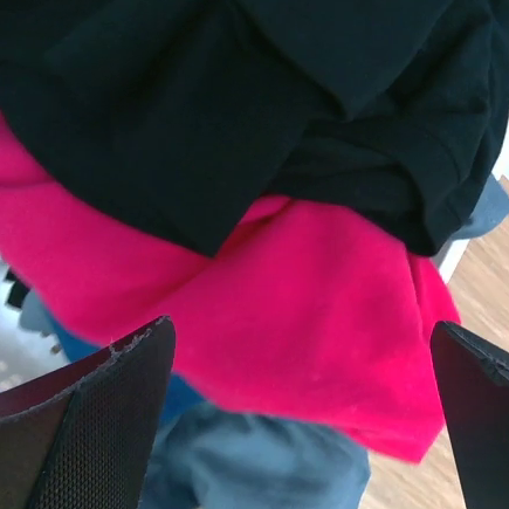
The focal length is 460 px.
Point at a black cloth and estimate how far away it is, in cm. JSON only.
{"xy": [171, 107], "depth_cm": 16.9}
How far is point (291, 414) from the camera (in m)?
0.195
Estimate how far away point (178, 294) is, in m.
0.186
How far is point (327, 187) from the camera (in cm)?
19.2
